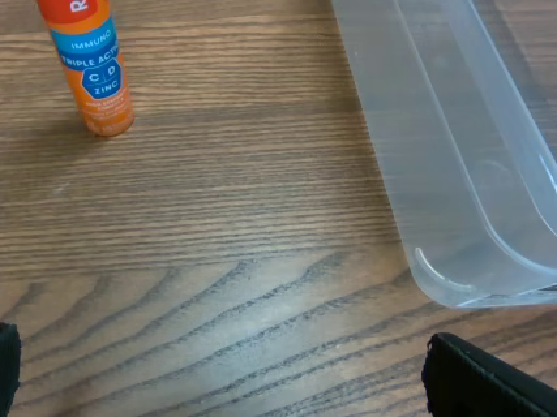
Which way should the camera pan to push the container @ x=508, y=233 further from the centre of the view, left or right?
left
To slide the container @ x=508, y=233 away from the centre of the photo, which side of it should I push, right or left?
left
